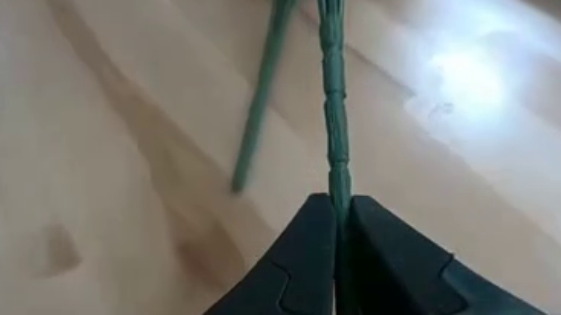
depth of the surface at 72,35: 25 centimeters.
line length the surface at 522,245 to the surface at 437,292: 11 centimeters.
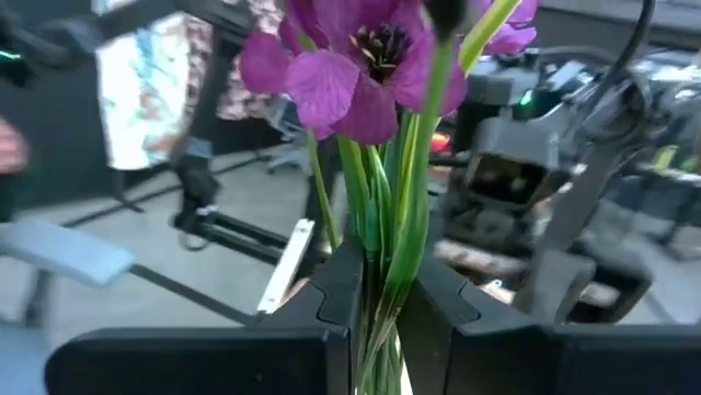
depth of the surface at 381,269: 9 centimeters.
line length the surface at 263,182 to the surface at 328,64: 332 centimeters.
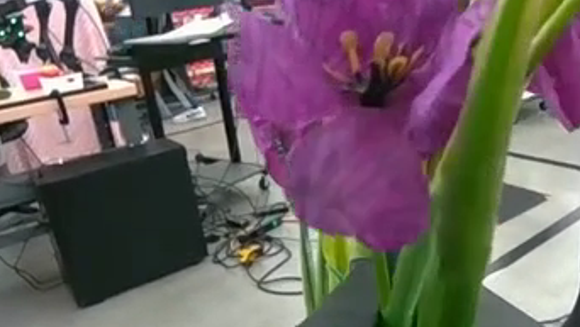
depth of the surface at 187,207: 250 centimeters.
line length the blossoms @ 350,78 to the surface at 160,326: 222 centimeters.
